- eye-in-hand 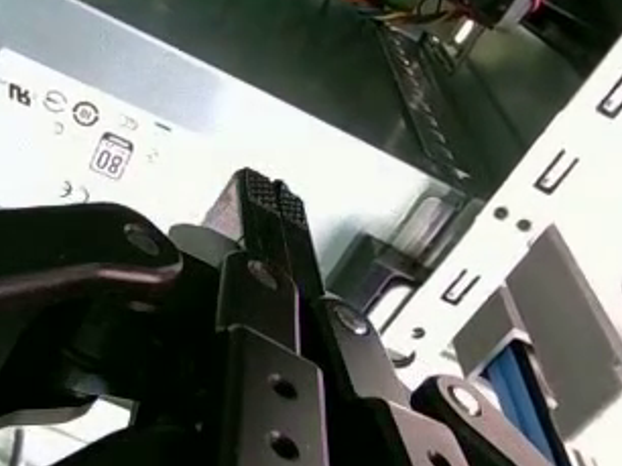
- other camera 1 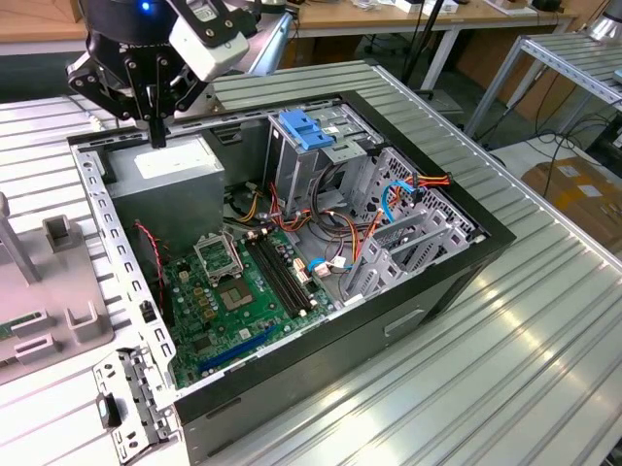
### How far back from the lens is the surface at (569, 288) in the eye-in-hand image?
~338 mm.

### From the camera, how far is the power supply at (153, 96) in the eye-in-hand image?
~199 mm.

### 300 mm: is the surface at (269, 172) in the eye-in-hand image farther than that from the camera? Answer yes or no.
No.

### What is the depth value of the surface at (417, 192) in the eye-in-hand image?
~217 mm.

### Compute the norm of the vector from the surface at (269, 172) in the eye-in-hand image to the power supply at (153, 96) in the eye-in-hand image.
~36 mm.

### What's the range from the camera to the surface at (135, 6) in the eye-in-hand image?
~202 mm.

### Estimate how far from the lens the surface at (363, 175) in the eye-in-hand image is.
~214 mm.

